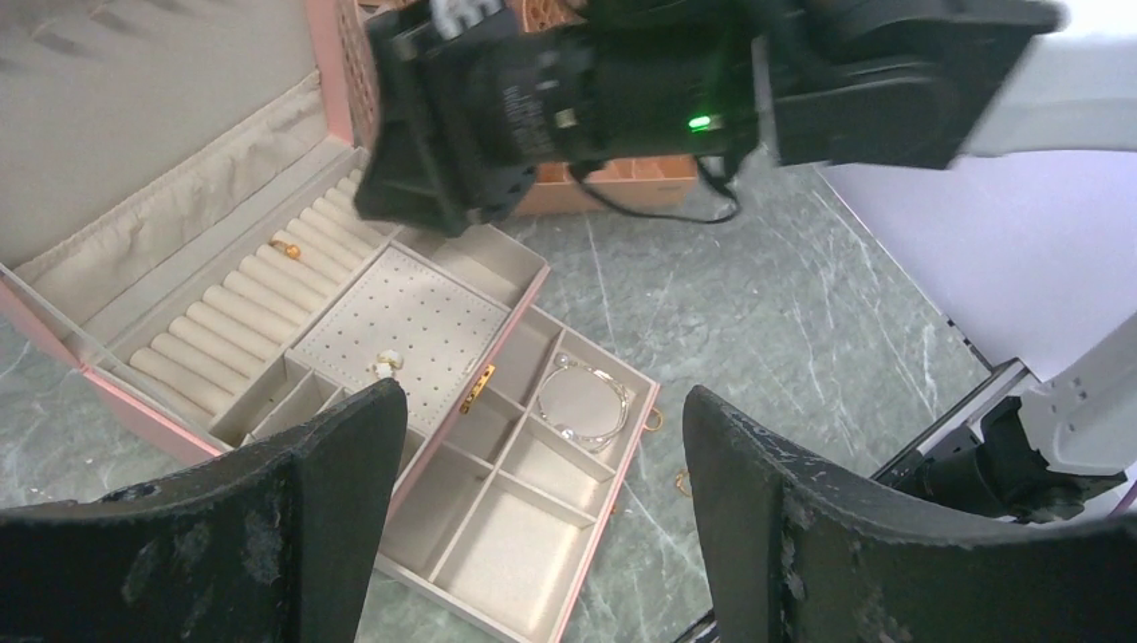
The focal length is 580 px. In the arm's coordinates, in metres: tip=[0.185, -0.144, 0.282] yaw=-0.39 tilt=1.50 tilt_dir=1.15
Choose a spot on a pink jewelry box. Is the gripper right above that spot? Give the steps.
Pink jewelry box: pixel (183, 160)
Spot straight below the gripper: (413, 574)
Error right in the picture: about -0.169 m
Error up in the picture: about 0.185 m
Picture right, in the arm's axes = (cos(yaw), sin(yaw)) = (cos(-0.39), sin(-0.39)) = (0.925, -0.380)
Picture up, in the arm's axes = (-sin(yaw), cos(yaw)) = (0.380, 0.925)
Move = error right * picture right + error up * picture up = -0.169 * (0.925, -0.380) + 0.185 * (0.380, 0.925) = (-0.086, 0.235) m
Target = tip + move = (0.185, -0.144) + (-0.086, 0.235) = (0.099, 0.091) m
Distance to move = sqrt((-0.086)^2 + 0.235^2) = 0.250 m
Lined up (within 0.02 m)? 0.250 >= 0.02, so no
